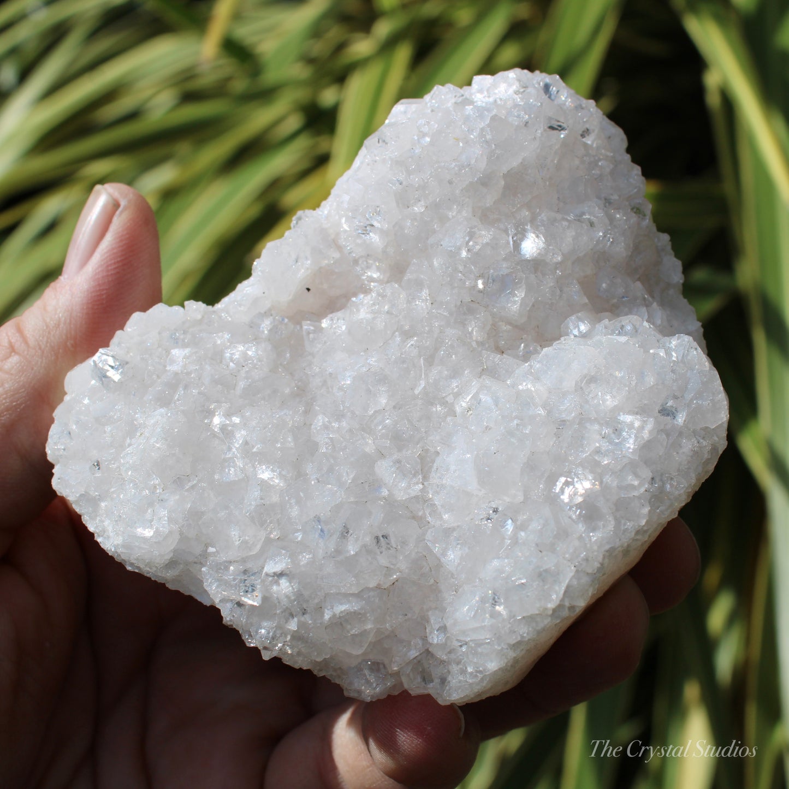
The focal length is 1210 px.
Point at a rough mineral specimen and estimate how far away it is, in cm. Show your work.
Location: (413, 406)
Edges: (152, 577), (663, 236)
Apparent span = sqrt((663 - 152)^2 + (577 - 236)^2) = 614 px
True span: about 9.6 cm
Depth = focal length * true span / apparent span = 1210 * 9.6 / 614 = 18.9 cm
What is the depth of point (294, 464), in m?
0.19
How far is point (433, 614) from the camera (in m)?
0.19
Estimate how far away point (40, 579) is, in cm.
22.0
